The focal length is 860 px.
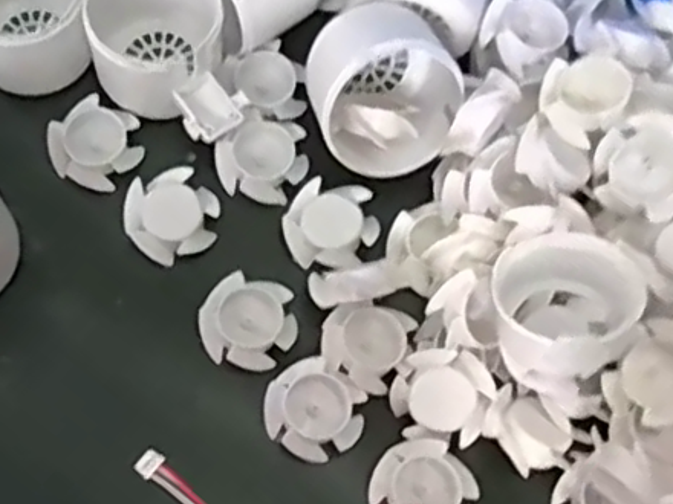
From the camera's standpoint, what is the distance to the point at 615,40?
0.385 meters

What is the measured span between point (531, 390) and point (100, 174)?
209 millimetres

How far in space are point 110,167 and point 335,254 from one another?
0.355 ft

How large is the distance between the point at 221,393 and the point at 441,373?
0.176 meters

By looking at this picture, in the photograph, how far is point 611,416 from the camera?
35.1 centimetres

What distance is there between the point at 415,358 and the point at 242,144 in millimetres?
125

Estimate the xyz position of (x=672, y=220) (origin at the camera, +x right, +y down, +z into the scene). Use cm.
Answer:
(13.2, -1.0, 36.6)

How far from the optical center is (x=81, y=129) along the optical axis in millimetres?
394

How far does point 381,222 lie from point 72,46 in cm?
15.6

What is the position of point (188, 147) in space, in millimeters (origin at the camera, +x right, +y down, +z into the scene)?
(-69, -46, 399)

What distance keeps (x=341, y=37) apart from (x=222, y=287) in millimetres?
119

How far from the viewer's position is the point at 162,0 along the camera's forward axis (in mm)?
413

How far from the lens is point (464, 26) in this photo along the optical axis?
0.397m

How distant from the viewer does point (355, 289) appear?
0.356 metres

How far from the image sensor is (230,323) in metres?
0.368

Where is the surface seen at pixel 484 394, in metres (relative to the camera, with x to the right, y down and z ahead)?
(0.059, 0.060, 0.355)

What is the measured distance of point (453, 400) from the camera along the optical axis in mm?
354

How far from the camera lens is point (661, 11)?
16.30 inches
